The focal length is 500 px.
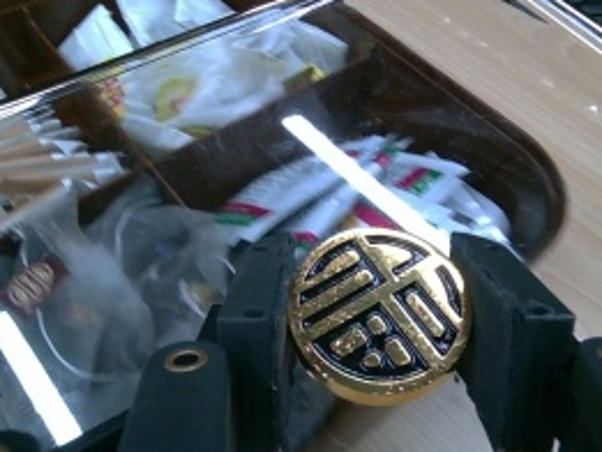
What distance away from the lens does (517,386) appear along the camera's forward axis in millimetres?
71

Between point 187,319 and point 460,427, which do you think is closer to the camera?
point 187,319

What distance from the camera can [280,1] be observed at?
0.278 m

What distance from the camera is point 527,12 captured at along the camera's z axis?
367 millimetres

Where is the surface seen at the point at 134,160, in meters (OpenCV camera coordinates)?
(-0.067, -0.026, 0.207)

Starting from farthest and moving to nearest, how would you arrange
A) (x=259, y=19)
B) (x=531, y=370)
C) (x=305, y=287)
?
(x=259, y=19)
(x=305, y=287)
(x=531, y=370)

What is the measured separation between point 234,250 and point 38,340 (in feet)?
0.215

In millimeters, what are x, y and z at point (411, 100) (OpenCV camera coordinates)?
(54, -61, 242)

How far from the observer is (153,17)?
27.2 centimetres

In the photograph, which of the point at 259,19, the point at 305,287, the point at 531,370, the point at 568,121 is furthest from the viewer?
the point at 568,121

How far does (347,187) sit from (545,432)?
0.134m

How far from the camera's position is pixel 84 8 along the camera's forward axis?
271 mm

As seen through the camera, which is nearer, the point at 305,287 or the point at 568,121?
the point at 305,287

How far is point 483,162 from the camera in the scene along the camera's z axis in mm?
224

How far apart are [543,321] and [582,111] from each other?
290 mm

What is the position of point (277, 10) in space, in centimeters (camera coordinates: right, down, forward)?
(-1.2, -11.4, 26.9)

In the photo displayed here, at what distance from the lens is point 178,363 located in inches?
2.75

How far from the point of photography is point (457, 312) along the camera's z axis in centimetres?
8.6

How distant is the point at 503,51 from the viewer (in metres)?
0.340

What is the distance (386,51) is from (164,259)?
14.6 cm

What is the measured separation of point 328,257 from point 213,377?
0.036 meters

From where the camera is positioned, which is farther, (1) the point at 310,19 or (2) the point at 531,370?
(1) the point at 310,19

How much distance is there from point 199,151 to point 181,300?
7.5 centimetres
